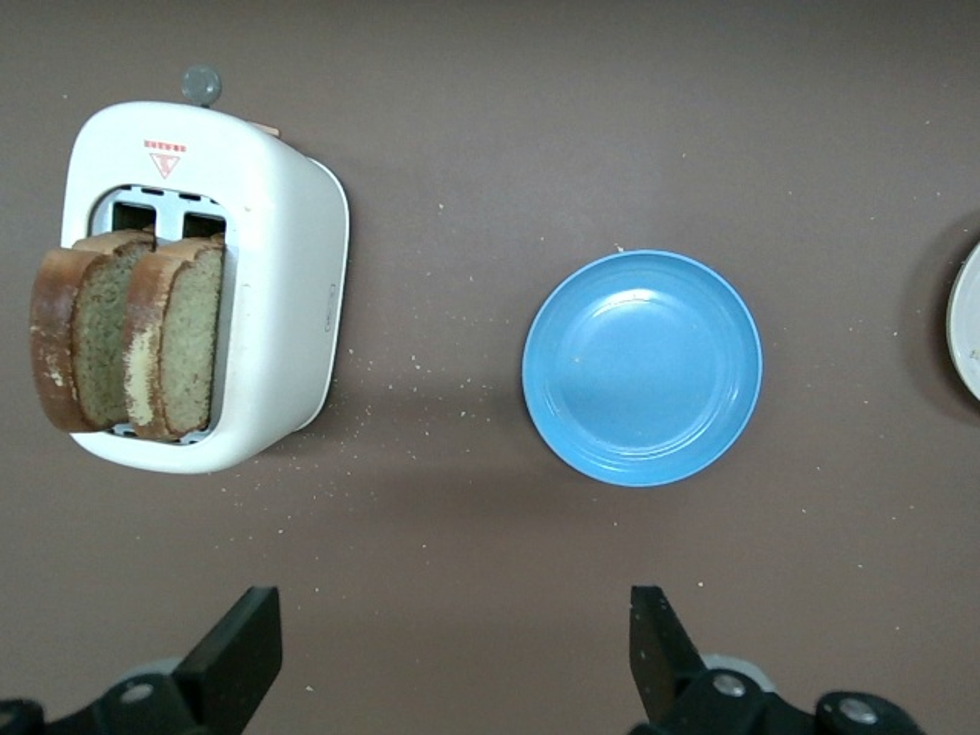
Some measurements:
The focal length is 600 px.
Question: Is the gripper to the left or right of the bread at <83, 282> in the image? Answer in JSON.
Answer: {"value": "right"}

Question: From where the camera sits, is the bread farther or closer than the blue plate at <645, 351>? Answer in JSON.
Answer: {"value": "closer"}

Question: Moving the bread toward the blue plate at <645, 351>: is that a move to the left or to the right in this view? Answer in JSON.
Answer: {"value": "right"}

